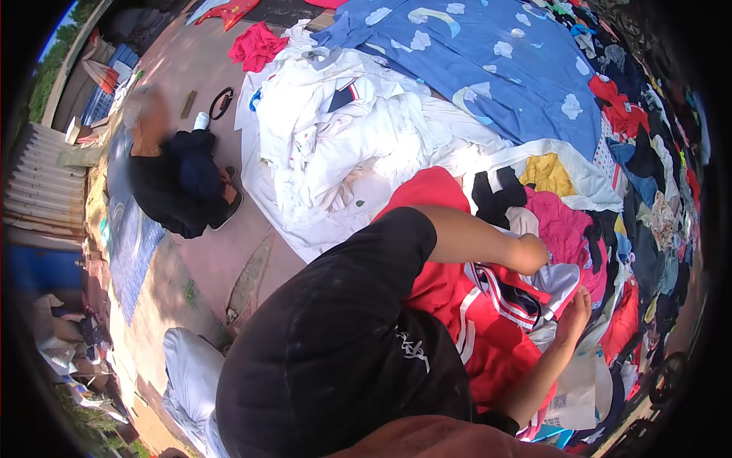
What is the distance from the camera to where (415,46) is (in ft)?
3.118

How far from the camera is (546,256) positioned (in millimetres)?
397

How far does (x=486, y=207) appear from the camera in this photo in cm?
82.4

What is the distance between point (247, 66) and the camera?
3.915 feet

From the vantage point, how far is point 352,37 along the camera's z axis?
38.70 inches

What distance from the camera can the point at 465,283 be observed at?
633 mm

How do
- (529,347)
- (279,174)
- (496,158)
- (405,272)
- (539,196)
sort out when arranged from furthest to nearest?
(279,174) > (496,158) > (539,196) > (529,347) > (405,272)

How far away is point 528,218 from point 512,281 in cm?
42.5

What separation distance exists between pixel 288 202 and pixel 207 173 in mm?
454

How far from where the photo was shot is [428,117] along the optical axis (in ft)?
3.034

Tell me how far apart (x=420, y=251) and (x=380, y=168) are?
27.48 inches

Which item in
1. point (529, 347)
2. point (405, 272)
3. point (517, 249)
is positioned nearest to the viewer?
point (405, 272)

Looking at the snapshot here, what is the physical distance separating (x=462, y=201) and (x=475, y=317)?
15.42 inches

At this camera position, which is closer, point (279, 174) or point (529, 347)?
point (529, 347)

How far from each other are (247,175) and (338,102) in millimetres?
689

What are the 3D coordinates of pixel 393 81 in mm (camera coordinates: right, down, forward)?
(132, -562, 843)

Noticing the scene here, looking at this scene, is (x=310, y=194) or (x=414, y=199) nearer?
(x=414, y=199)

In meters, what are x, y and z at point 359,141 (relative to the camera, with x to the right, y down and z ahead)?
(-0.008, -0.285, 0.843)

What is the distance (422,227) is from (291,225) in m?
0.805

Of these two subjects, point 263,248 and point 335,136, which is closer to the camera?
point 335,136

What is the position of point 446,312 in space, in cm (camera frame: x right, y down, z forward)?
(19.0, 21.2, 47.1)

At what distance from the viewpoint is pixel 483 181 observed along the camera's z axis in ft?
2.779

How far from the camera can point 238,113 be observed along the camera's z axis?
119.4 cm
